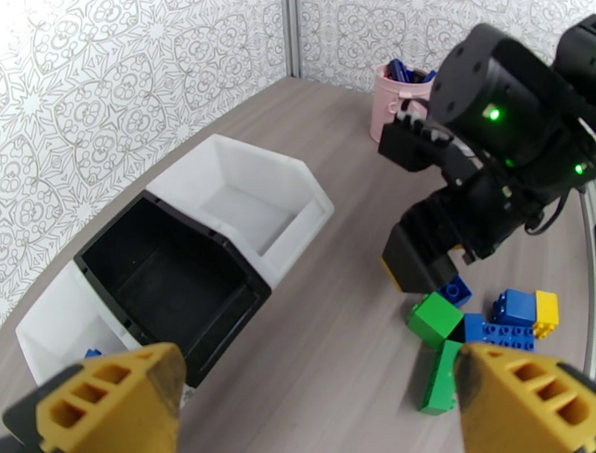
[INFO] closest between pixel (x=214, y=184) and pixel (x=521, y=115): pixel (x=521, y=115)
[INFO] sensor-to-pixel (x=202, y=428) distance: 21.4 centimetres
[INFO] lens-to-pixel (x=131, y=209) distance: 29.8 centimetres
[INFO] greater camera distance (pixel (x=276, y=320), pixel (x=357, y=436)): pixel (x=276, y=320)
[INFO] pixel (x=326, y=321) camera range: 28.9 centimetres
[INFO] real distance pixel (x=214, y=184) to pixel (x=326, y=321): 23.8 centimetres
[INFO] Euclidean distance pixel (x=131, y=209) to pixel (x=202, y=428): 23.6 centimetres
